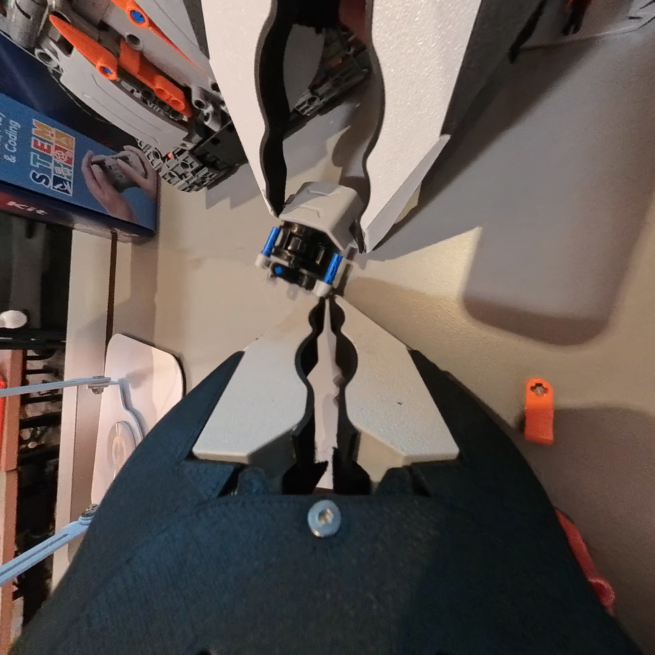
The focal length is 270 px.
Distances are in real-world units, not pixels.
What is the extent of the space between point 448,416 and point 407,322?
67 mm

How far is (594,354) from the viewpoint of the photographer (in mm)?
97

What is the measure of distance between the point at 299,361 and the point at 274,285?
0.102 meters

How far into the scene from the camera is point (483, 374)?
11.5 centimetres

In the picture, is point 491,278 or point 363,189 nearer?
point 491,278

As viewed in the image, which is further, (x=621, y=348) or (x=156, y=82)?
(x=156, y=82)

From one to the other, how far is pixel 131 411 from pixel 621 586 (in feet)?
1.177

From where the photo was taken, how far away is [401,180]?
0.096 m

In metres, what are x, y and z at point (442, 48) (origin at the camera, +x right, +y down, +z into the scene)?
(0.028, -0.068, 0.067)

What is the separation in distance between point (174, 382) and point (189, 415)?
0.197 m

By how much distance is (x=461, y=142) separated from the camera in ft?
0.405

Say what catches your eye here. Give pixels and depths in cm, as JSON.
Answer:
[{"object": "hub", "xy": [301, 258], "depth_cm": 13.9}, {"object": "small orange beam", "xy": [538, 415], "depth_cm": 9.8}, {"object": "blue box", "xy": [71, 170], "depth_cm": 22.1}, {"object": "panel", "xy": [320, 209], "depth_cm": 12.8}]

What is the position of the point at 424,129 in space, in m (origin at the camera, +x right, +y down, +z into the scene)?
(0.029, -0.059, 0.082)

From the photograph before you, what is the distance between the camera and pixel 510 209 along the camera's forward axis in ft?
0.368

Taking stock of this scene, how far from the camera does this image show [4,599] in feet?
3.624

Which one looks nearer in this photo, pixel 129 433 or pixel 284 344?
pixel 284 344

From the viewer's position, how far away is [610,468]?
93mm

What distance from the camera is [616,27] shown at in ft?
0.313
